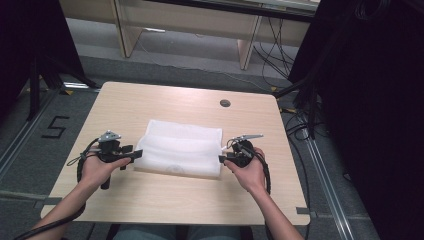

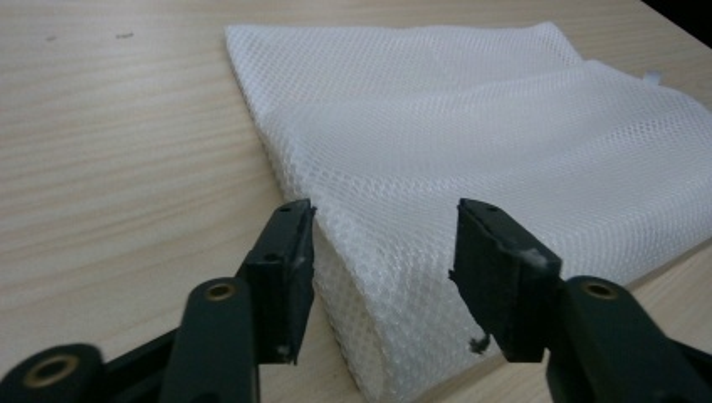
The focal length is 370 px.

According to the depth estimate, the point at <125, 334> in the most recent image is 12.2 centimetres from the camera.
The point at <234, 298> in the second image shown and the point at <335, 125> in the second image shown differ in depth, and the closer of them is the point at <234, 298> in the second image shown.
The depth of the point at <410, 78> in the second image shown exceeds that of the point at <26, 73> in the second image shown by 7.7 centimetres.
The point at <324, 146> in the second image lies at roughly 18.6 centimetres from the camera.
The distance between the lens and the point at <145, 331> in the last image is 12.4 centimetres.
